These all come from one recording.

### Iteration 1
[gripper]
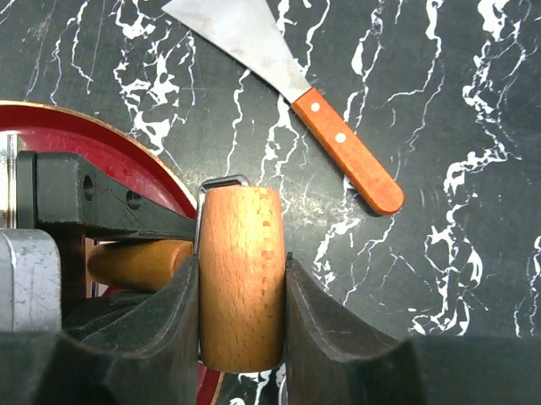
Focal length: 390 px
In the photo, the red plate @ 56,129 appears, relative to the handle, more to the left.

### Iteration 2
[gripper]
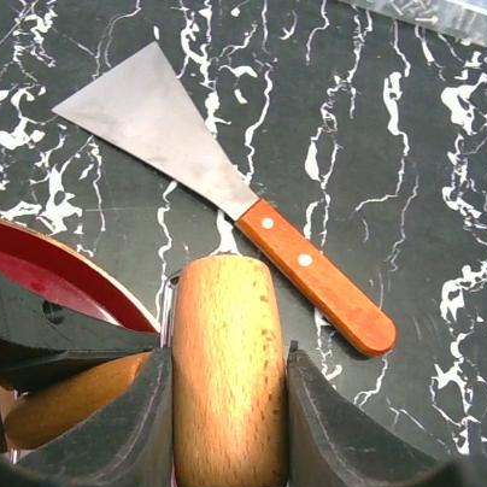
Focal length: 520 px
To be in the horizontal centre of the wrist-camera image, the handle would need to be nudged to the left.
